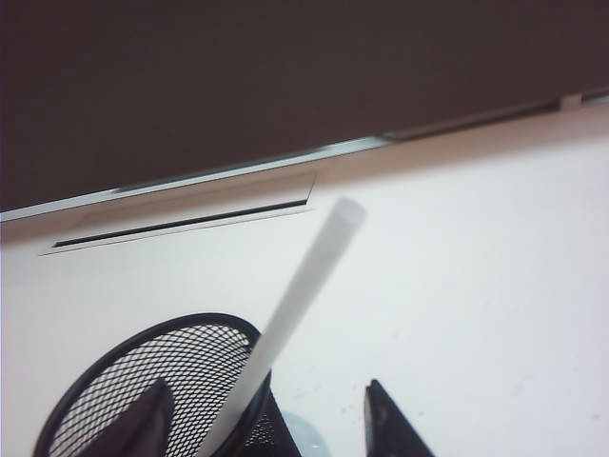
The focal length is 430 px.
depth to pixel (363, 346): 29.0 centimeters.
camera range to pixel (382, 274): 35.0 centimeters.
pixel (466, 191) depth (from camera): 42.9 centimeters.
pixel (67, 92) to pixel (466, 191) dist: 55.4 centimeters.
